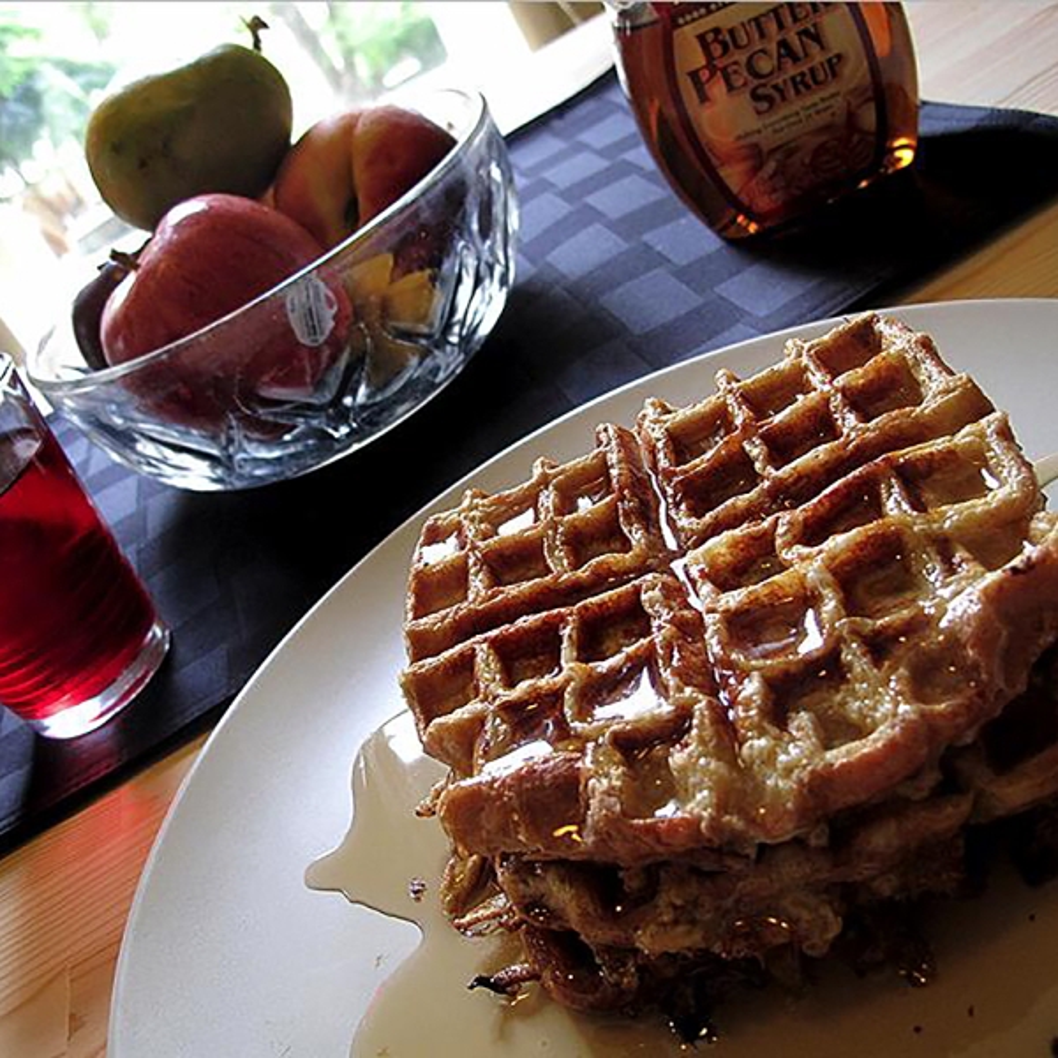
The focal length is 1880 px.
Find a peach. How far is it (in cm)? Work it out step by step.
Location: (357, 168)
Edge pixels: (279, 208), (436, 126)
Size in the image = √((436 − 279)² + (208 − 126)²) = 177 px
Physical size ≈ 7.0 cm
Depth = focal length × physical size ÷ size in the image = 1880 × 7.0 ÷ 177 = 74.4 cm
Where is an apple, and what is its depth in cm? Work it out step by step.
Location: (214, 290)
Edge pixels: (104, 355), (335, 281)
Size in the image = √((335 − 104)² + (355 − 281)²) = 243 px
Physical size ≈ 8.9 cm
Depth = focal length × physical size ÷ size in the image = 1880 × 8.9 ÷ 243 = 68.9 cm
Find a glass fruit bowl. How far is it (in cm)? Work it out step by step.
Location: (316, 337)
Edge pixels: (119, 461), (517, 210)
Size in the image = √((517 − 119)² + (461 − 210)²) = 471 px
Physical size ≈ 17.5 cm
Depth = focal length × physical size ÷ size in the image = 1880 × 17.5 ÷ 471 = 69.9 cm
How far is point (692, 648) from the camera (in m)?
0.489
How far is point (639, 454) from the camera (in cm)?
56.9
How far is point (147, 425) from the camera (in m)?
0.689
